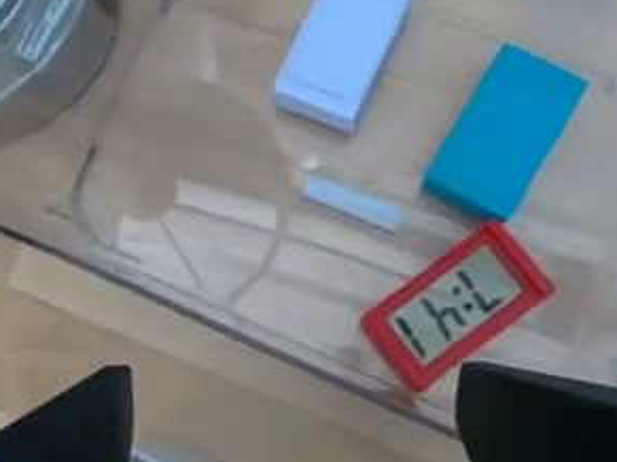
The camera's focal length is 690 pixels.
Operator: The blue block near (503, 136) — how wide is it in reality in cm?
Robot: approximately 3.4 cm
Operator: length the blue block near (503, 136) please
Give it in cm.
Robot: approximately 6.4 cm
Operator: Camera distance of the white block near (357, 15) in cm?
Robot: approximately 26.8 cm
